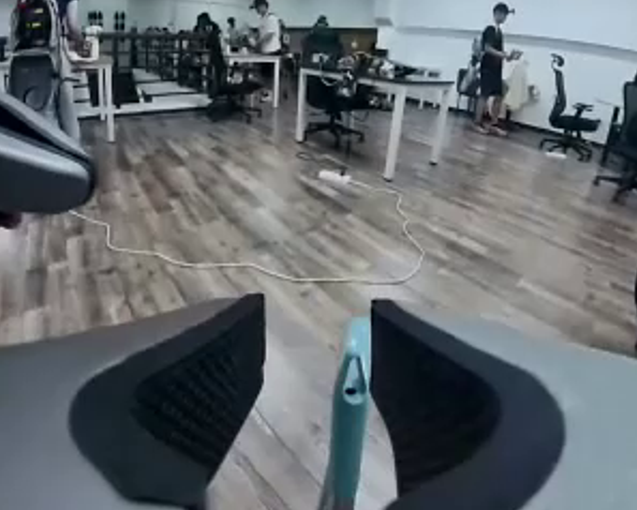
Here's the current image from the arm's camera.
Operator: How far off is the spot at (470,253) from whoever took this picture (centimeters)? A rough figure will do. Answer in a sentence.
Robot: The camera is separated from the spot at (470,253) by 166 cm.
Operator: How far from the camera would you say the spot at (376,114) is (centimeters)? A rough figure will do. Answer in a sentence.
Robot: The z-distance from the camera to the spot at (376,114) is 443 cm.
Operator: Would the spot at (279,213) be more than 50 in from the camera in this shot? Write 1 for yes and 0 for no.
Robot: 1
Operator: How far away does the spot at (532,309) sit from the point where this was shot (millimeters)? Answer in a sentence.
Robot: The spot at (532,309) appears at a camera distance of 1309 mm.
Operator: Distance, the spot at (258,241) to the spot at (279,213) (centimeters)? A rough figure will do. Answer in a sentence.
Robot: In the real scene, the spot at (258,241) and the spot at (279,213) are separated by 30 cm, point to point.
